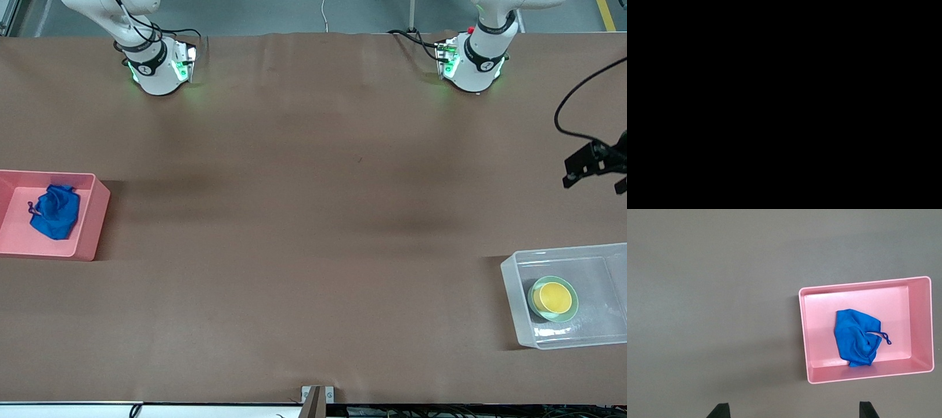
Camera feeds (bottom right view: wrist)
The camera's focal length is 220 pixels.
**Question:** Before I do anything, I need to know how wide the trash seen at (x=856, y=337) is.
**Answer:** 130 mm

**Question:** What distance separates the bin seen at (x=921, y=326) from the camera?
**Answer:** 579 mm

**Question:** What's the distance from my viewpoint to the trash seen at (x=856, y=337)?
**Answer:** 598 mm

